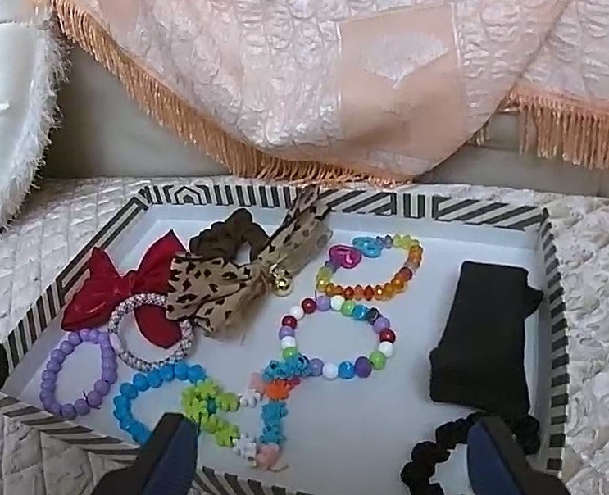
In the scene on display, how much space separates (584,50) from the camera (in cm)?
31.6

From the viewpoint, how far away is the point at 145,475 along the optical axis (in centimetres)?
8.3

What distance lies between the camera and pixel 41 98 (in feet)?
1.514

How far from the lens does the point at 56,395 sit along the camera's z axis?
0.962 ft

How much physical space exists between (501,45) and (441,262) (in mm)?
168

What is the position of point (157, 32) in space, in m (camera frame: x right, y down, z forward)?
(-0.141, -0.208, 0.438)

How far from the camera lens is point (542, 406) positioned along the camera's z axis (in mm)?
224

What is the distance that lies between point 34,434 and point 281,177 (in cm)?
33.2

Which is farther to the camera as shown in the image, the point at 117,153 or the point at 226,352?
the point at 117,153

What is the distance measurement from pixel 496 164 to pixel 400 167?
0.084 m

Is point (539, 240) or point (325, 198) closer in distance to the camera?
point (539, 240)

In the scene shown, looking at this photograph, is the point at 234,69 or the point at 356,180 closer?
the point at 234,69

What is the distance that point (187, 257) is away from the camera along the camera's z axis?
28.4 cm

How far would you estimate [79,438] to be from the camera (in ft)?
0.791

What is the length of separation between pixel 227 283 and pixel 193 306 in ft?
0.090

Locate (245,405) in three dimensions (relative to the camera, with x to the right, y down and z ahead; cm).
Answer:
(-3.3, 8.6, 26.6)

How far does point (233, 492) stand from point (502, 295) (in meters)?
0.180

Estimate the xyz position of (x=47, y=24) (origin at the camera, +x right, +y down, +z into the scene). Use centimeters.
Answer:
(-28.5, -25.3, 46.7)

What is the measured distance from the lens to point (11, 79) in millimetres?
443

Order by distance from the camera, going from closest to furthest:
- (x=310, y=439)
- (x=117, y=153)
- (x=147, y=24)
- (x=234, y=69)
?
(x=310, y=439)
(x=234, y=69)
(x=147, y=24)
(x=117, y=153)

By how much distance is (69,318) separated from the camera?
328 millimetres

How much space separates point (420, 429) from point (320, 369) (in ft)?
0.221

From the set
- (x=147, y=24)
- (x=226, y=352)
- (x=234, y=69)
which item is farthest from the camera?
(x=147, y=24)
